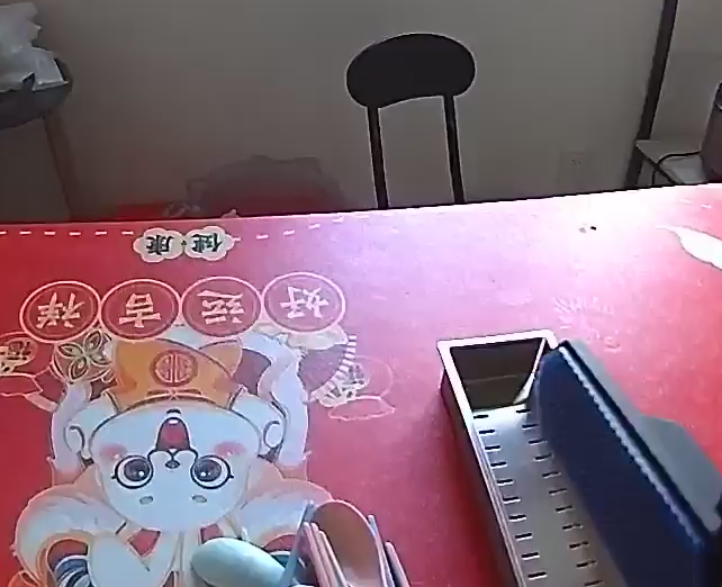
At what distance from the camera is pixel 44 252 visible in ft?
2.118

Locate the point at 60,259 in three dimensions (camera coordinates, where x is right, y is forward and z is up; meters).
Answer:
(-0.296, 0.641, 0.027)

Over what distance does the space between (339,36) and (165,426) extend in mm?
1044

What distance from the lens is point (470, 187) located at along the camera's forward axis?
1.634 m

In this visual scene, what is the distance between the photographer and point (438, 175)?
158.4cm

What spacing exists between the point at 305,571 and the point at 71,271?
386mm

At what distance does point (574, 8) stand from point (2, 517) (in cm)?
145.9

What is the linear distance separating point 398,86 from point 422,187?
0.461 m

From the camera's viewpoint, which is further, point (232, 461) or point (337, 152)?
point (337, 152)

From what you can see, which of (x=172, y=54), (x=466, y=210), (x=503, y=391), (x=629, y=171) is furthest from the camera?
(x=629, y=171)

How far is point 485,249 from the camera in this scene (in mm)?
711

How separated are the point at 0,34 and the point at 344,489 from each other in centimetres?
98.1

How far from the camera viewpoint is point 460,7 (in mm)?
1350

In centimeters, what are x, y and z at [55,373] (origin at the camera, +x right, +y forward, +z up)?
(-24.5, 52.7, -7.3)

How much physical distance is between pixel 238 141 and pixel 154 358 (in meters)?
0.949

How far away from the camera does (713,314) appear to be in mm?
644

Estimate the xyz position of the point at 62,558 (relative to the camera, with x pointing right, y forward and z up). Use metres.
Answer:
(-0.184, 0.401, -0.181)

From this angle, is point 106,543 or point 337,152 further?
point 337,152

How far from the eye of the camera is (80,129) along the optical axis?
1.320 meters

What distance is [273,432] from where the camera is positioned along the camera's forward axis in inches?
20.09

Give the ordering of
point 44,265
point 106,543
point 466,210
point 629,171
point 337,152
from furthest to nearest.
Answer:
point 629,171 > point 337,152 > point 466,210 > point 44,265 > point 106,543

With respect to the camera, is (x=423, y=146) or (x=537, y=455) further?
(x=423, y=146)

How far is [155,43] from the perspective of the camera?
1.257 metres
